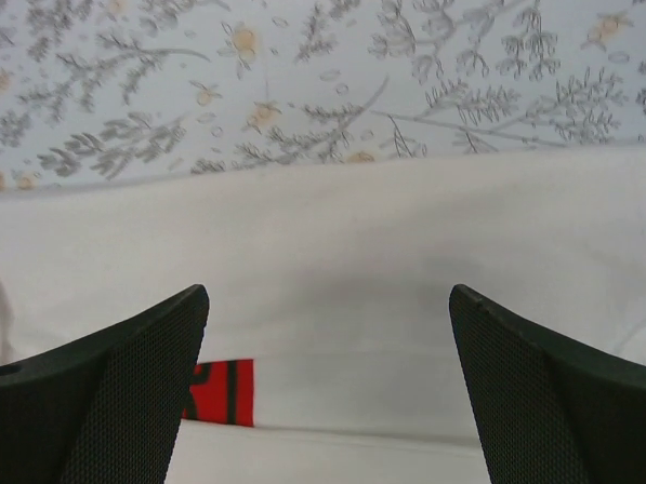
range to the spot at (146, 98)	267 millimetres
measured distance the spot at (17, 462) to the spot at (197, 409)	208 millimetres
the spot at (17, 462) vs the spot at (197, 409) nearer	the spot at (17, 462)
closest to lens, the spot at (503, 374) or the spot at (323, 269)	the spot at (503, 374)
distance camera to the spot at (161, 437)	110 millimetres
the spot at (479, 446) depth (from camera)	223 millimetres
